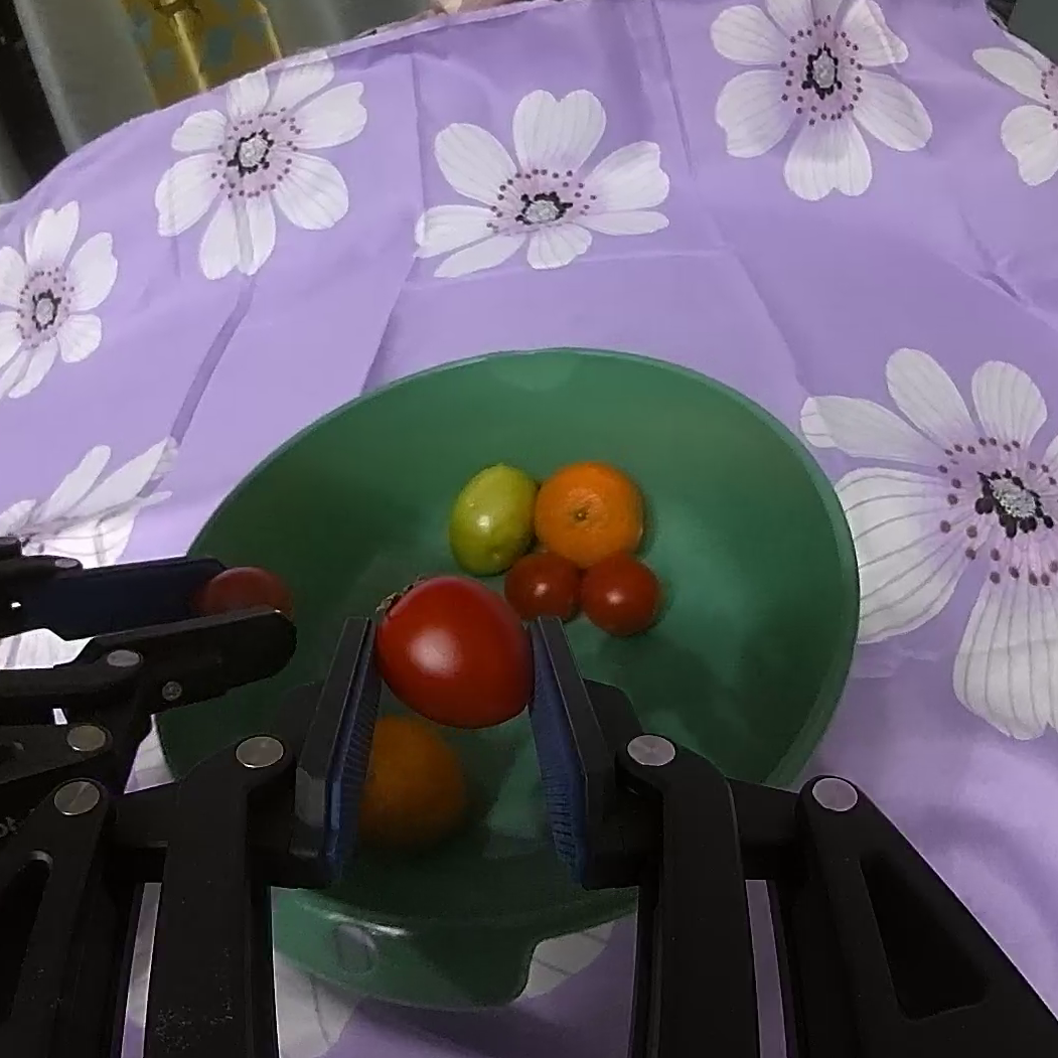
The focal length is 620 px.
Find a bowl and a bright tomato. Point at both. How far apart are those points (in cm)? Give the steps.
Bowl: pixel (779, 510), depth ≈ 17.3 cm
Bright tomato: pixel (454, 663), depth ≈ 10.3 cm
Offset across the image ≈ 10.3 cm
Depth offset = 17.3 - 10.3 = 7.0 cm
Distance = sqrt(offset across the image^2 + depth offset^2) = sqrt(10.3^2 + 7.0^2) = 12.5 cm
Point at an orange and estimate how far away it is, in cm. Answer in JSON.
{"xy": [412, 782], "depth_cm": 16.0}
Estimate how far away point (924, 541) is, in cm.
20.9
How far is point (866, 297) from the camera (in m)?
0.353
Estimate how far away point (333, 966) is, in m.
0.096
